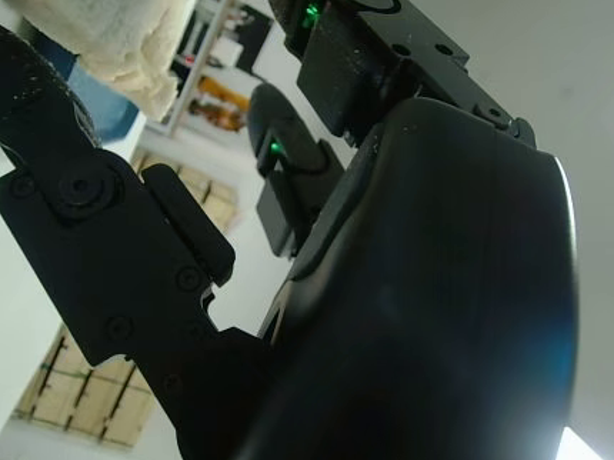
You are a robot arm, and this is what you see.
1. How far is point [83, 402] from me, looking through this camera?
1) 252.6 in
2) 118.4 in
2
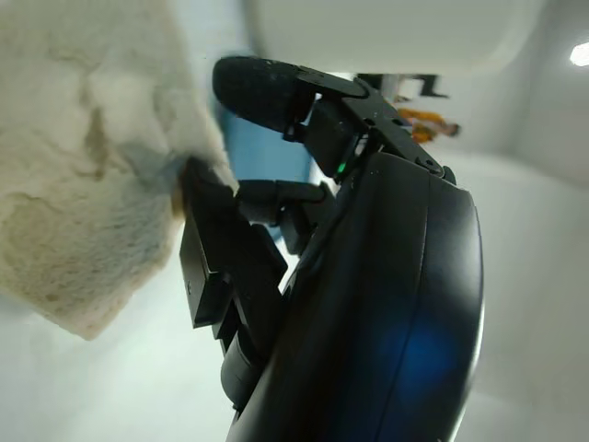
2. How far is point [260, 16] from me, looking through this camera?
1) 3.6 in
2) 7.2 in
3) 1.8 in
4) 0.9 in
2
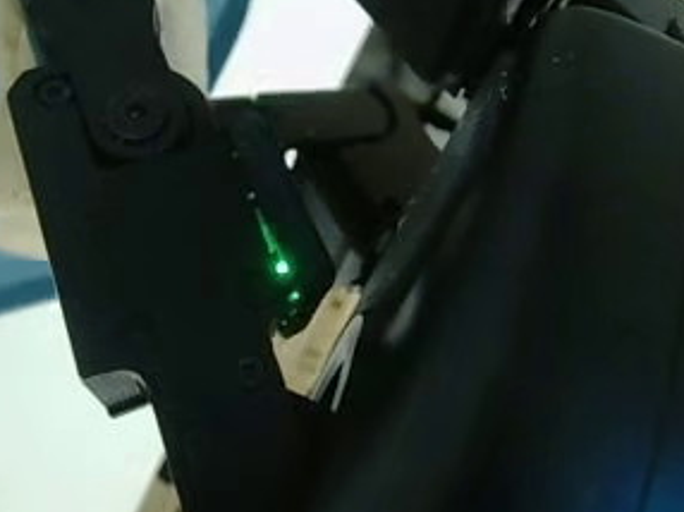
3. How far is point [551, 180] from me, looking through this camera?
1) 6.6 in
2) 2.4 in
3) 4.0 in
2
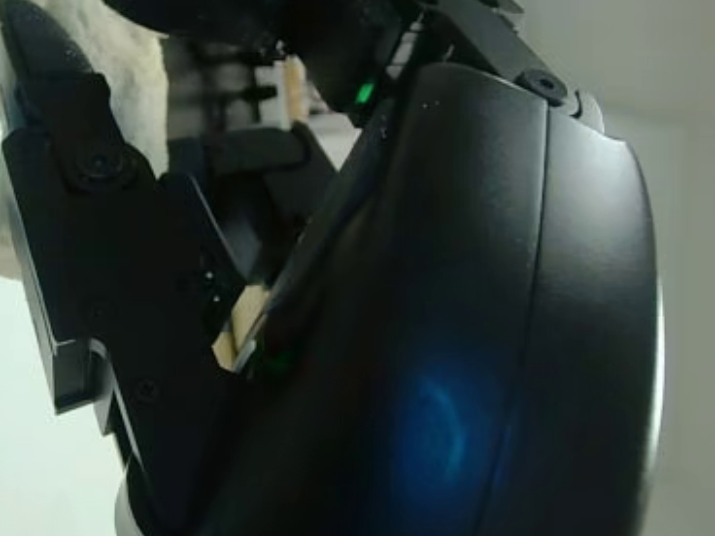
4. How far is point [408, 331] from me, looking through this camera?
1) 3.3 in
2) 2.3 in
2
